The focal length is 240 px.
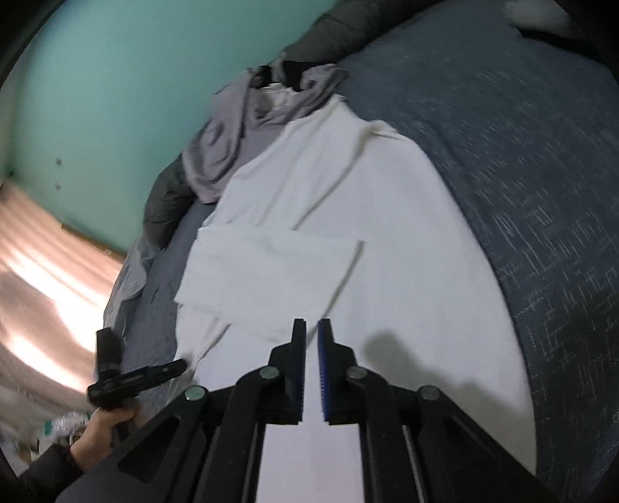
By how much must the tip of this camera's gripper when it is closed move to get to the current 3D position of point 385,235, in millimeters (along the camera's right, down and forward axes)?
(51, -57, 28)

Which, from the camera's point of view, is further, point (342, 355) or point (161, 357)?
point (161, 357)

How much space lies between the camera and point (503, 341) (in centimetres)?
7.4

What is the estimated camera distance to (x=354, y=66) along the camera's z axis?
0.427 m

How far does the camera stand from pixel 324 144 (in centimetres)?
28.7

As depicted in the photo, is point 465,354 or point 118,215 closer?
point 465,354

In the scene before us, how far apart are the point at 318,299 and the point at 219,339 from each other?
0.160m

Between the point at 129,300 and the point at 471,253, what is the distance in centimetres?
128.8

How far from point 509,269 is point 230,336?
0.259 meters

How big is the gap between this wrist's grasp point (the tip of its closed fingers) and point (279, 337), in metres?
0.069

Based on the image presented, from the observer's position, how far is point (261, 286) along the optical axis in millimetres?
244

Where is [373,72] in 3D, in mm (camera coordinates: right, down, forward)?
(119, -363, 326)

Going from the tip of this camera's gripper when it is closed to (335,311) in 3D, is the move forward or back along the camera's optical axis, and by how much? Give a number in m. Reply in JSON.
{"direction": "forward", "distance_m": 0.030}

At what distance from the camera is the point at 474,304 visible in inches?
3.66

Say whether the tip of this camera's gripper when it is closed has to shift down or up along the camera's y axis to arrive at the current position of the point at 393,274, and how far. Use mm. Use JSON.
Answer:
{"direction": "up", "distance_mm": 31}

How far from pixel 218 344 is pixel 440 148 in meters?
0.305

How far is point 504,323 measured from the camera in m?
0.077

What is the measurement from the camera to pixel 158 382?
0.260 meters

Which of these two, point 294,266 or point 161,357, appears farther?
point 161,357

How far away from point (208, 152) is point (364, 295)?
2.237ft

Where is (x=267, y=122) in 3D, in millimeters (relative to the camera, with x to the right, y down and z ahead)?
(-102, -348, 495)

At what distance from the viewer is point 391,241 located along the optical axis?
0.152 m

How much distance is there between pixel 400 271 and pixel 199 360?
0.923 ft

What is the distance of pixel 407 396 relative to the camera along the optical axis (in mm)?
68

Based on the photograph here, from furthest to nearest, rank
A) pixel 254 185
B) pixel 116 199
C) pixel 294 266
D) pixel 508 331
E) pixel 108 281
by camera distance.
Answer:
1. pixel 108 281
2. pixel 116 199
3. pixel 254 185
4. pixel 294 266
5. pixel 508 331

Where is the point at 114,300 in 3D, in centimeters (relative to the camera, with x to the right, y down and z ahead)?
(-122.7, 21.6, 111.2)

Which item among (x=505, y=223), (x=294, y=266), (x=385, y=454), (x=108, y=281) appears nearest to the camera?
(x=385, y=454)
